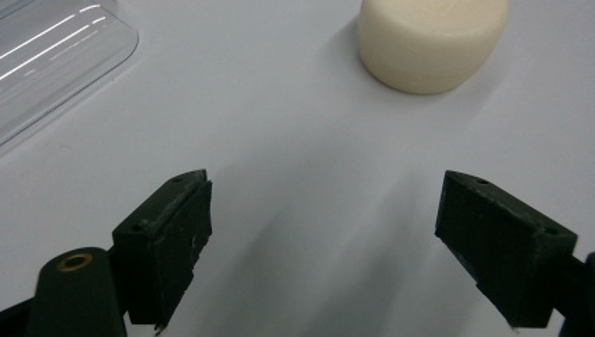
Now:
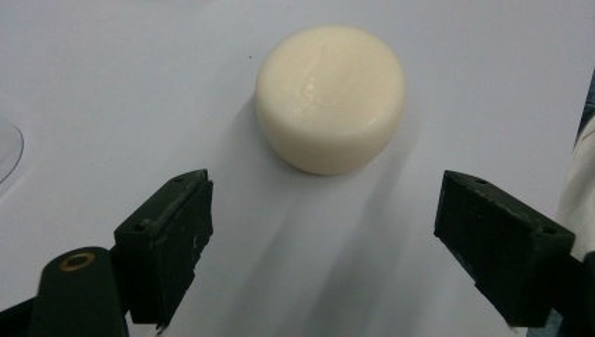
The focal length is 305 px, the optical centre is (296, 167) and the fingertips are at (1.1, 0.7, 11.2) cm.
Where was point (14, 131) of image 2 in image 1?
[132, 30]
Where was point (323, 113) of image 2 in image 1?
[430, 17]
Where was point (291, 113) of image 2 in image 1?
[400, 13]
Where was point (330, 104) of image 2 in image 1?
[439, 11]
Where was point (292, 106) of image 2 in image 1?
[402, 8]
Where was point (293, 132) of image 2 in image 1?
[397, 28]
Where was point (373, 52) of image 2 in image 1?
out of view
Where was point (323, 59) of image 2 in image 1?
out of view
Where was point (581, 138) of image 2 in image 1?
out of view
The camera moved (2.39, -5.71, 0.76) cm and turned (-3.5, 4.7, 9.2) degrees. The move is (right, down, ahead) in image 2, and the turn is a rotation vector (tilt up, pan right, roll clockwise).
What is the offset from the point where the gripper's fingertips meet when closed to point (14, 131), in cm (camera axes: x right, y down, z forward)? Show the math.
Match in image 1: (132, 30)
Lens distortion: small
Without the rotation = (132, 30) rotated by (3.5, -4.7, -9.2) degrees = (69, 32)
Disparity in y = 32 - 131 = -99 px
Pixels from centre = 32 - 167 = -135 px
Depth = (focal length * move down - pixels from centre * move ahead) / disparity = (305 * (-5.71) - (-135) * 0.76) / (-99) = (-1741.55 - (-102.6)) / (-99) = -1638.95 / (-99) = 16.6 cm
Right of the camera ≈ -15.5 cm
Down from the camera ≈ -2.0 cm
Offset = (right, down, depth) - fingertips = (-15.5, -2.0, 16.6) - (1.1, 0.7, 11.2) = (-16.6, -2.7, 5.4) cm
Would the fingertips close on that exact spot? no
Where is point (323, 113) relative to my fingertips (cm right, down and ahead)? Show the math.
Match in image 1: (430, 17)
Lens distortion: small
Without the rotation = (430, 17) rotated by (3.5, -4.7, -9.2) degrees = (378, -20)
Disparity in y = -20 - 113 = -133 px
Pixels from centre = -20 - 167 = -187 px
Depth = (focal length * move down - pixels from centre * move ahead) / disparity = (305 * (-5.71) - (-187) * 0.76) / (-133) = (-1741.55 - (-142.12)) / (-133) = -1599.43 / (-133) = 12.0 cm
Right of the camera = (x - centre x) * depth / focal length = (323 - 296) * 12.0 / 305 = 1.1 cm
Down from the camera = (y - centre y) * depth / focal length = (113 - 167) * 12.0 / 305 = -2.1 cm
Offset = (right, down, depth) - fingertips = (1.1, -2.1, 12.0) - (1.1, 0.7, 11.2) = (0.0, -2.8, 0.8) cm
Would the fingertips close on that exact spot? no
